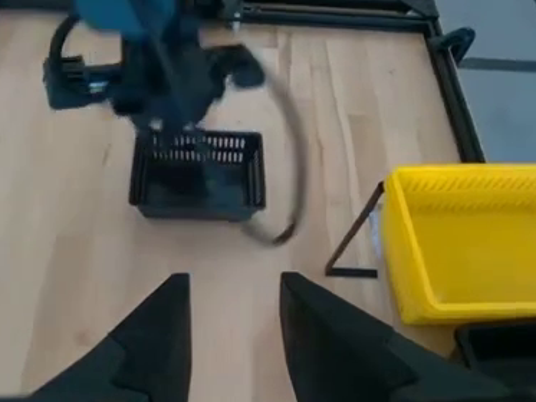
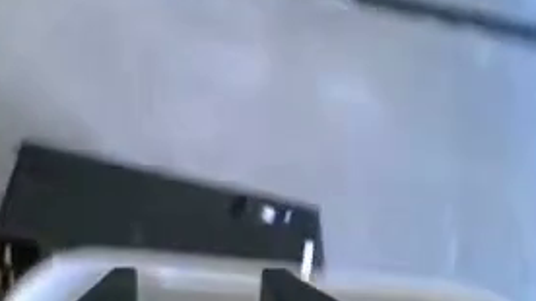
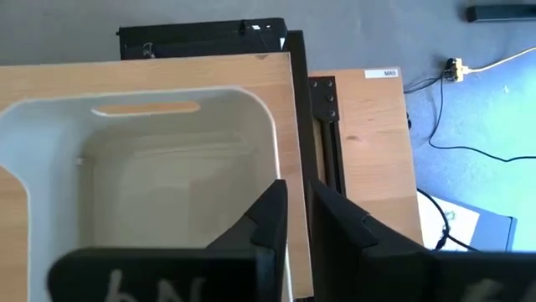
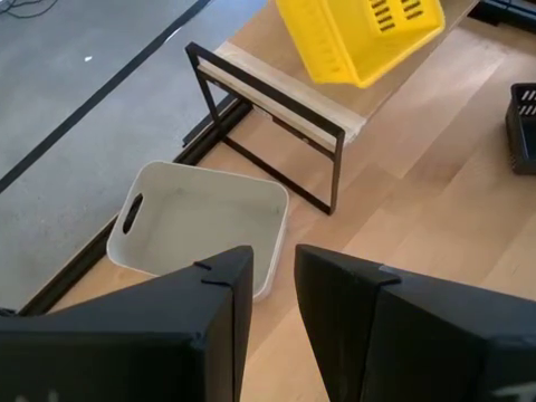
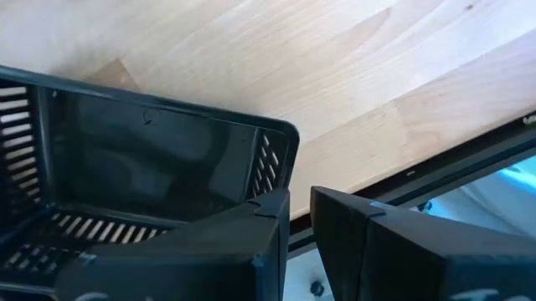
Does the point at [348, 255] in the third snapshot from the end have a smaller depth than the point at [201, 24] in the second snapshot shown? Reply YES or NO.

YES.

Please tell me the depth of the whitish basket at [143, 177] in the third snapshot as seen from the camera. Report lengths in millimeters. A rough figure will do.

208mm.

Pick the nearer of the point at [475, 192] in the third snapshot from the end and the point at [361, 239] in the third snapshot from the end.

The point at [361, 239] in the third snapshot from the end.

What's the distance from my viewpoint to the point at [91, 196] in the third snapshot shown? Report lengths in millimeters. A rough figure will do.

204mm.

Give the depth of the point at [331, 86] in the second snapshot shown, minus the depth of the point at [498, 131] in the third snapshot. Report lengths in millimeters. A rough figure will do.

451mm.

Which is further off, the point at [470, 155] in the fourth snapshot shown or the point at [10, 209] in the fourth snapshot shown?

The point at [10, 209] in the fourth snapshot shown.

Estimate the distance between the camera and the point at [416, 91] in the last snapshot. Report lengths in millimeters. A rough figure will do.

167mm.

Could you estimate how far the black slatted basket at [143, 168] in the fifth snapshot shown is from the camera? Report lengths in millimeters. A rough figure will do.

184mm.

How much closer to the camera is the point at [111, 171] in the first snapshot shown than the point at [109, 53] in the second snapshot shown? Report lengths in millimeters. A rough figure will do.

1026mm.

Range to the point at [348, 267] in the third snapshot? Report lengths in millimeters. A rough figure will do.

64mm.

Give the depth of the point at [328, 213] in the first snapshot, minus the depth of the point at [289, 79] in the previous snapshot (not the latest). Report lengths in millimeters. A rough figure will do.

207mm.

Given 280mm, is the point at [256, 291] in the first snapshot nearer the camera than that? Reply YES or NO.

NO.

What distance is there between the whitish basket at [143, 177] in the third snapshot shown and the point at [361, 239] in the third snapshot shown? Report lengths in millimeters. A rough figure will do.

186mm.

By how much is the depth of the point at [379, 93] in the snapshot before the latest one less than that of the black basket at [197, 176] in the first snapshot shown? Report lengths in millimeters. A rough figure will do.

201mm.

